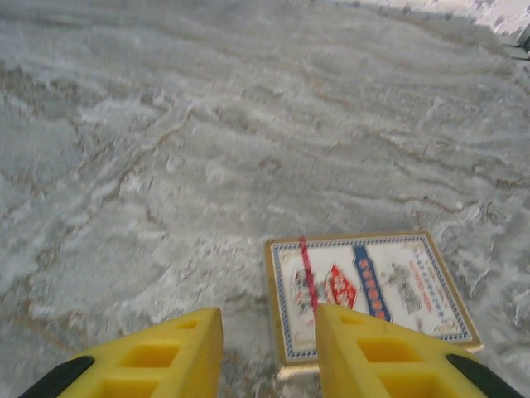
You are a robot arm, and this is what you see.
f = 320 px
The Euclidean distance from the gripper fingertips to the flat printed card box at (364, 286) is 2.8 in.
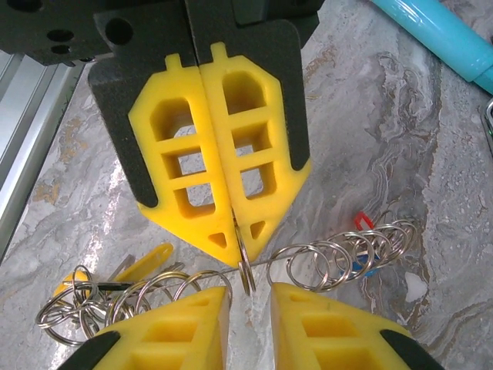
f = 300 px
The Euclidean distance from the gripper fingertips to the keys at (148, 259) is 5.3 in.
